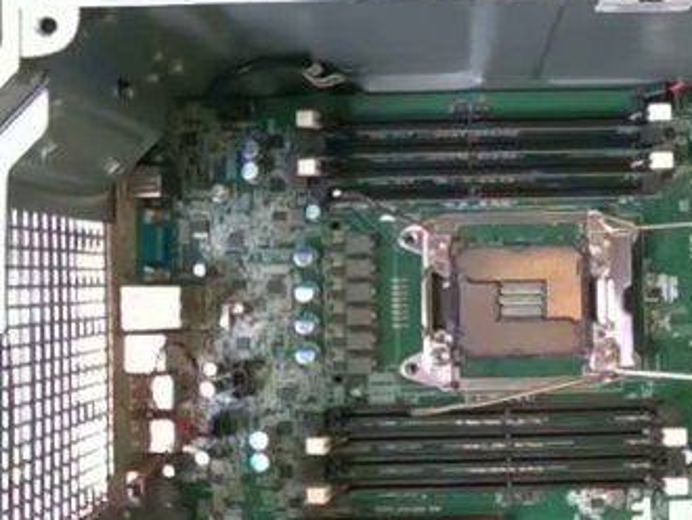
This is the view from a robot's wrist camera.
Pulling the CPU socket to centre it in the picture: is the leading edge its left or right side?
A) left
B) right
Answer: A)
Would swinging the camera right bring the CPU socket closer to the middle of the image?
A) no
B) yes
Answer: B)
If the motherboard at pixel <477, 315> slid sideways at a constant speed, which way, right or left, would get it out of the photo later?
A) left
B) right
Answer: A)
